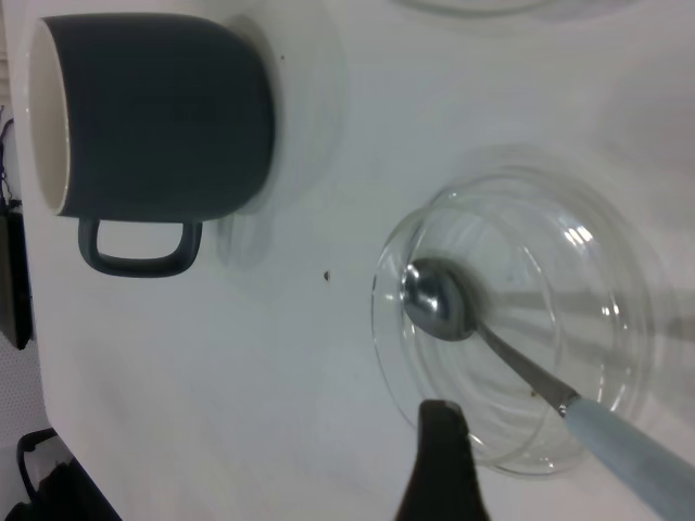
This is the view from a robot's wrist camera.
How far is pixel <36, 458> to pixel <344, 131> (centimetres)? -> 277.3 cm
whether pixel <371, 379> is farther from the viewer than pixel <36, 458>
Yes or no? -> no
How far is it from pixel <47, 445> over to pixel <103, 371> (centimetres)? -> 233.0 cm
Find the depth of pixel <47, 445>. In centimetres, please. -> 262.8 cm
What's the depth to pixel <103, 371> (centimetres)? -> 58.9 cm
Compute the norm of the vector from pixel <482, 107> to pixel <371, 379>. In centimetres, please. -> 11.4 cm
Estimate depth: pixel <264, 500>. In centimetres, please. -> 35.0 cm
